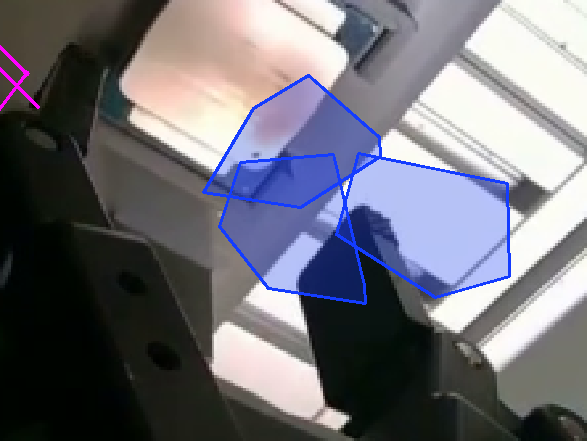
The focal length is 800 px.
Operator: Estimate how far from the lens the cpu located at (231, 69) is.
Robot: The camera is 177mm from the cpu located at (231, 69).
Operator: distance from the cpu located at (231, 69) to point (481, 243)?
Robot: Roughly 101mm.
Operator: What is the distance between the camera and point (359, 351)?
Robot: 136mm or so.
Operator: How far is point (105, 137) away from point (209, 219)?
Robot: About 41mm.
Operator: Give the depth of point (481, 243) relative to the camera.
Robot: Depth: 240mm.
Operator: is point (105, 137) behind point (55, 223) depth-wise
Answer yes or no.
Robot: yes
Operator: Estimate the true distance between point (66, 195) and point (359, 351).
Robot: Around 60mm.
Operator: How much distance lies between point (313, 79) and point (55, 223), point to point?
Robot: Roughly 102mm.
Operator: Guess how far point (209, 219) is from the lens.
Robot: I'd say 215mm.
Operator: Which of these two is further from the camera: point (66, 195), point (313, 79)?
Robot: Point (313, 79), I'd say.
